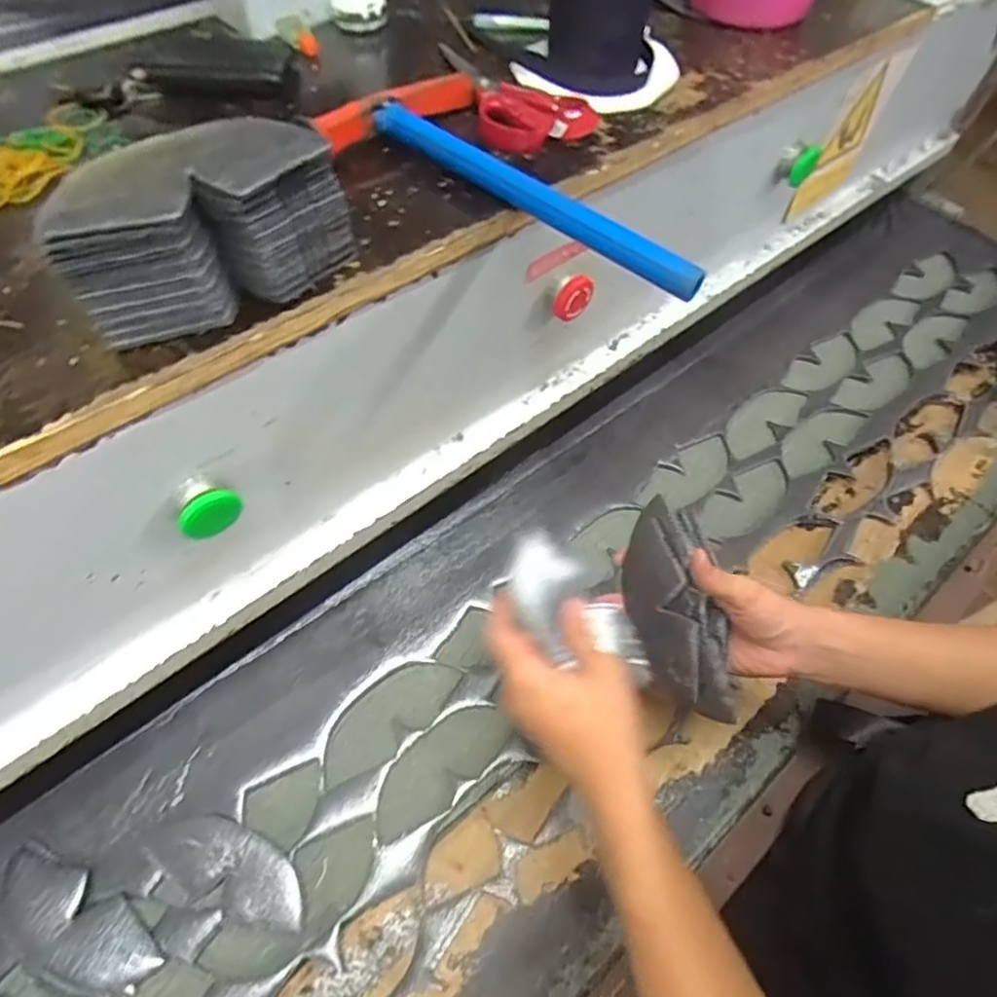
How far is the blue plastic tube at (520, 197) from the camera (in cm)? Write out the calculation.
Edges: (375, 109), (699, 289)
Real size: about 23.7 cm
Size in the image = sqrt((699 - 375)^2 + (289 - 109)^2) = 371 px
Focal length: about 610 px
Distance = focal length * real size / size in the image = 610 * 23.7 / 371 = 39.0 cm
